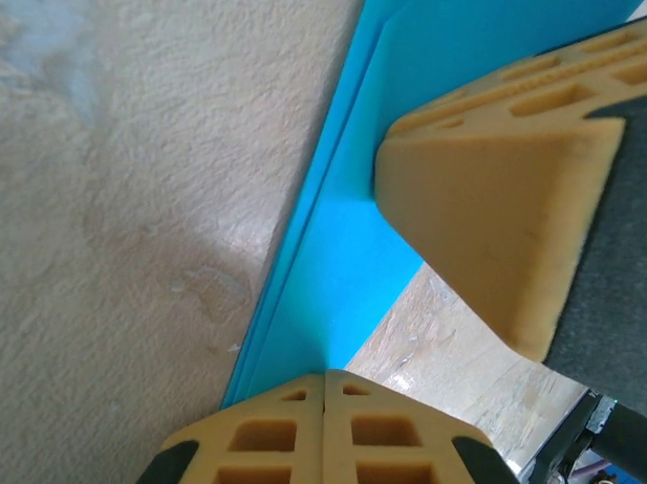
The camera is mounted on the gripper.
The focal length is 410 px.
[request] Estimate the camera's range to the surface at <521, 394>. Report lengths in cm. Leave out the unit.
[reply] 21.6
[request] Does the surface at <419, 367> or the surface at <400, 398> sit farther from the camera?
[reply] surface at <419, 367>
[request] What depth would a depth sensor at the camera report for the surface at <206, 408>? Report lengths in cm. Leave out the unit.
[reply] 7.4
[request] Compare the surface at <385, 235> with the surface at <319, 443>: which one is closer to the camera?
[reply] surface at <319, 443>
[request] i need the depth for the surface at <236, 233>
Report lengths in cm. Leave out the unit.
[reply] 6.5
